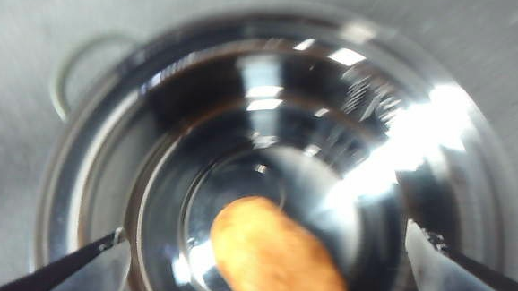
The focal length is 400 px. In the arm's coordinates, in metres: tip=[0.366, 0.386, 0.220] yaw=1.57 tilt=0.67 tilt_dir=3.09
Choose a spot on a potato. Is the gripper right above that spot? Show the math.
Potato: pixel (271, 261)
Spot straight below the gripper: (263, 258)
Gap right in the image ~ 0.005 m
Gap up in the image ~ -0.001 m
Image right, in the arm's axes = (cos(yaw), sin(yaw)) = (cos(1.57), sin(1.57)) = (0.001, 1.000)
Image up, in the arm's axes = (-sin(yaw), cos(yaw)) = (-1.000, 0.001)
Move = gap right * image right + gap up * image up = 0.005 * (0.001, 1.000) + (-0.001) * (-1.000, 0.001) = (0.001, 0.005) m
Goal = tip + move = (0.366, 0.386) + (0.001, 0.005) = (0.367, 0.391) m
Length of the move = sqrt(0.001**2 + 0.005**2) = 0.005 m
Lined up (within 0.02 m)? 0.005 < 0.02, so yes
